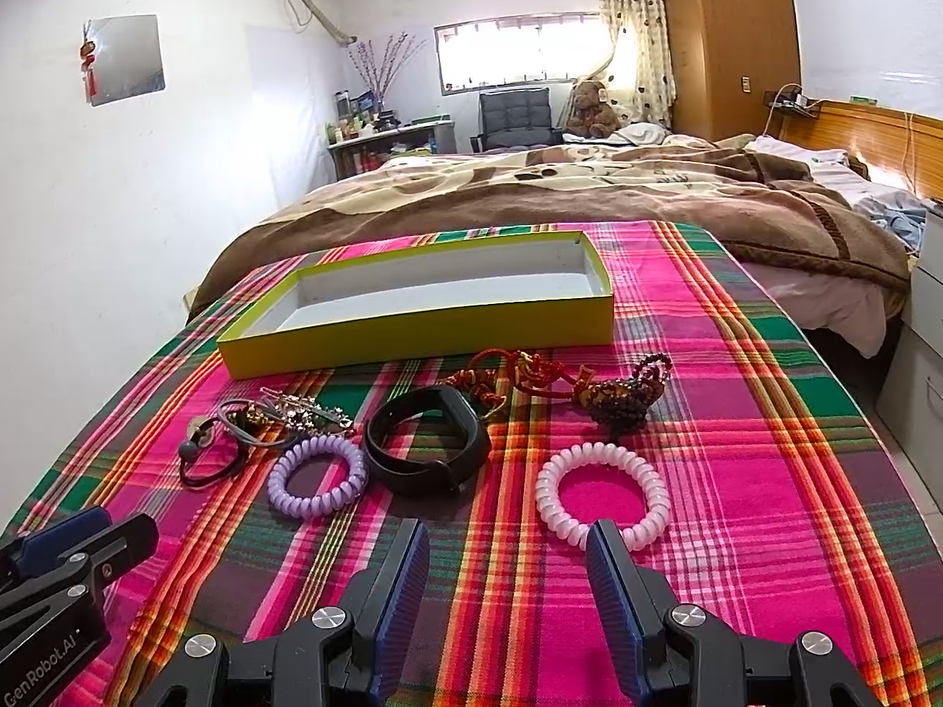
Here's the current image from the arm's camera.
Quick check: width of the black strap located at column 408, row 477? (in cm)

approx. 5.3 cm

So how far away from us is the brown blanket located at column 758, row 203 in this picture? (in cm)

approx. 80.5 cm

